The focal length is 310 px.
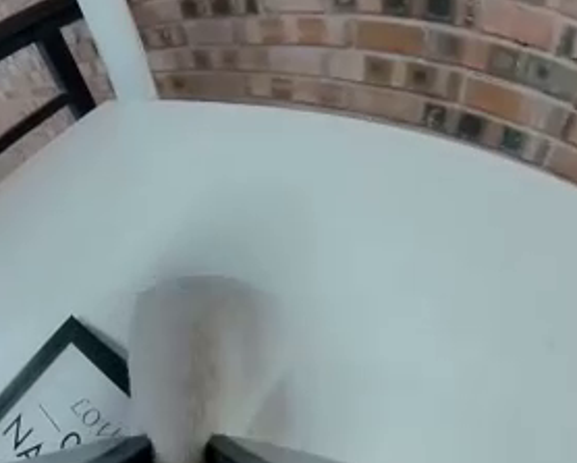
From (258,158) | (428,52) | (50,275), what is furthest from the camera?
(428,52)

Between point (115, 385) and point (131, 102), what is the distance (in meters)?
0.48

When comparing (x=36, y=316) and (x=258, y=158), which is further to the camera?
(x=258, y=158)

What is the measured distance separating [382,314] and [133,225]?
216mm

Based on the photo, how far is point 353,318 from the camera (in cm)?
19.7

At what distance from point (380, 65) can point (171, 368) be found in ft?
1.95

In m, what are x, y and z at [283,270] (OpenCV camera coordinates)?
(-0.003, 0.027, 0.223)

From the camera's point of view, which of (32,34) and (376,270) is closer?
(376,270)

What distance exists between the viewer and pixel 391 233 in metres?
0.25

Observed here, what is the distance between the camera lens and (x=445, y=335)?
0.624ft

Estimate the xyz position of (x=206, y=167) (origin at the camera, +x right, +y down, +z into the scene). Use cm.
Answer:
(-8.1, -6.8, 31.6)

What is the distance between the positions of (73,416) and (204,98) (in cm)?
76.2

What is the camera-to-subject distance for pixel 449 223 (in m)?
0.25

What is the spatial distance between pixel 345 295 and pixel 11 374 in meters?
0.25

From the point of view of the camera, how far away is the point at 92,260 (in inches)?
9.04

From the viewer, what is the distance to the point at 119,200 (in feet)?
0.94

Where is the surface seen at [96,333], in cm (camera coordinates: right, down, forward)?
(-13.1, 6.9, 18.0)

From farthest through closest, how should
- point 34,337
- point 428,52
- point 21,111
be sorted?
point 21,111 > point 428,52 > point 34,337

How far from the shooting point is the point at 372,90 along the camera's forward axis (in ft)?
1.90

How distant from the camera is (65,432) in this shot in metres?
0.13

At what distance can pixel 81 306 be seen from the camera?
196 mm

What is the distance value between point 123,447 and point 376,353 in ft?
0.49
